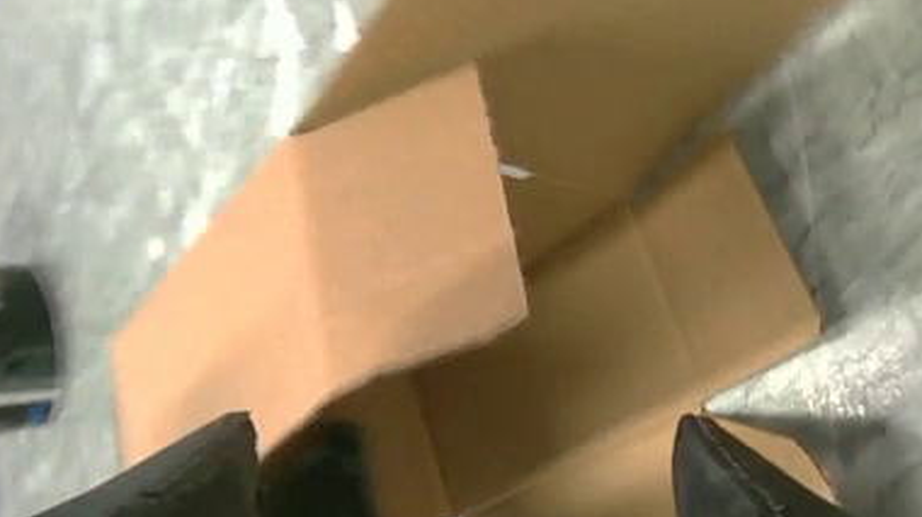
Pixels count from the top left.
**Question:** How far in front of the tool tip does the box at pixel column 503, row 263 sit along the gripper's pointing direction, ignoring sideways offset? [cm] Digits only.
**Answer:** 3.3

